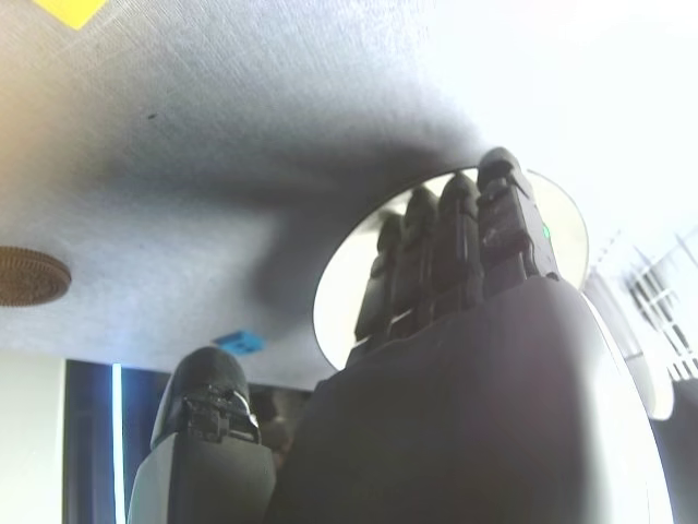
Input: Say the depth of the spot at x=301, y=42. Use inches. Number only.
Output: 4.3
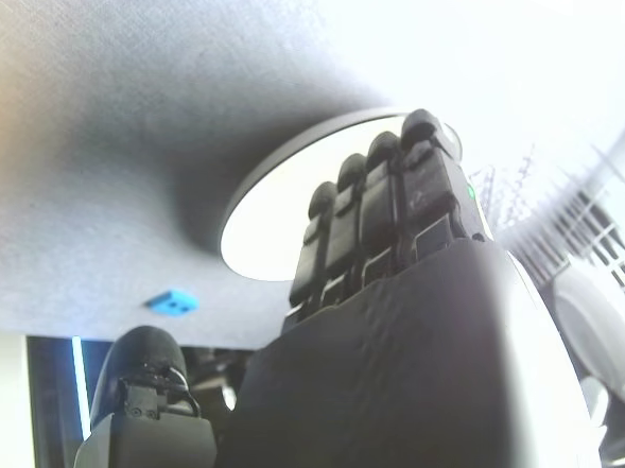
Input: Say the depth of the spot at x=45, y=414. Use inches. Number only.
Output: 17.6
